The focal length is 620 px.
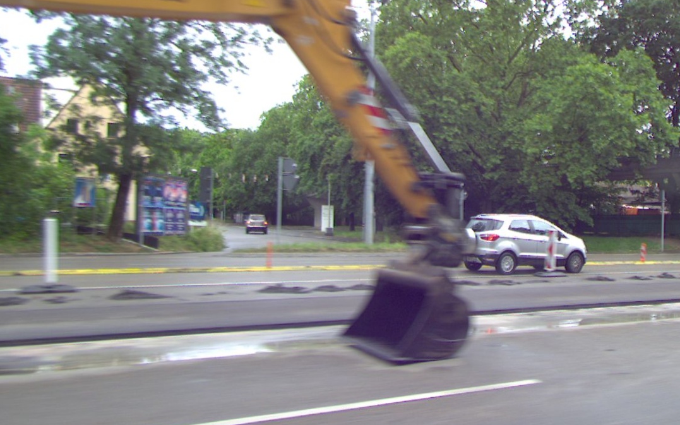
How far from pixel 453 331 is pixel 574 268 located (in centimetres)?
1200

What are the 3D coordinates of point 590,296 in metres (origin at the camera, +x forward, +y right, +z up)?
(11.41, 4.78, -1.55)

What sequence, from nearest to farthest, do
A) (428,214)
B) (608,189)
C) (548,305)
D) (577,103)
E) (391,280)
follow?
(428,214)
(391,280)
(548,305)
(577,103)
(608,189)

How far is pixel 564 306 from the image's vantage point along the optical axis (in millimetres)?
10660

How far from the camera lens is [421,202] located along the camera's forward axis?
7.08m

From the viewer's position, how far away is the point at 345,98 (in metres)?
6.73

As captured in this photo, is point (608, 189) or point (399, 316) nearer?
point (399, 316)

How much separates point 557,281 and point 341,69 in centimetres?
889

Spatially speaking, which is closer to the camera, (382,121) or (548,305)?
(382,121)

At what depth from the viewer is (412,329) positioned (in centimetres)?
661

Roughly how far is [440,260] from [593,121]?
91.7 ft

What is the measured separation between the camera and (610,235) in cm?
3872

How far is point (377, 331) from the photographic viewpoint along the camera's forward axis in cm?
753

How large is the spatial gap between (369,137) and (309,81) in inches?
33.1

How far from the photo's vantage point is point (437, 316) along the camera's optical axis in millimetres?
6636

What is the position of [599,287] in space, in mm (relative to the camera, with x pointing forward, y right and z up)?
(12711, 5545, -1556)

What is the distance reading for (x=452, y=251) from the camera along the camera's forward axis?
7.10 m

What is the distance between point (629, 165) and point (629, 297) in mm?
33302

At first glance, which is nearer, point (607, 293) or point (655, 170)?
point (607, 293)

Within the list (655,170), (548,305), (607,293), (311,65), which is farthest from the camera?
(655,170)

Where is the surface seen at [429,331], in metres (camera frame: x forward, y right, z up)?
(6.47, 0.93, -1.21)

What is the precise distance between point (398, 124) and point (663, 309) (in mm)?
6761

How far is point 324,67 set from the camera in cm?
663
